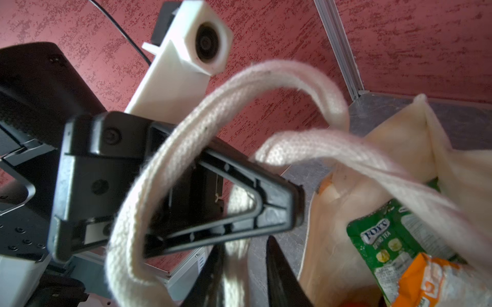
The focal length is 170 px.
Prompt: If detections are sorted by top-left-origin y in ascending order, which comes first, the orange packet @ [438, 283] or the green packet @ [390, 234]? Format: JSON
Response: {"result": "the green packet"}

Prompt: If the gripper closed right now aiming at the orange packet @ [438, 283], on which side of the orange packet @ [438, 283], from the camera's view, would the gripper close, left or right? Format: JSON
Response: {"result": "left"}

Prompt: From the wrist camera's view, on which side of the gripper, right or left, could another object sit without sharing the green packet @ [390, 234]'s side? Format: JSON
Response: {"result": "left"}

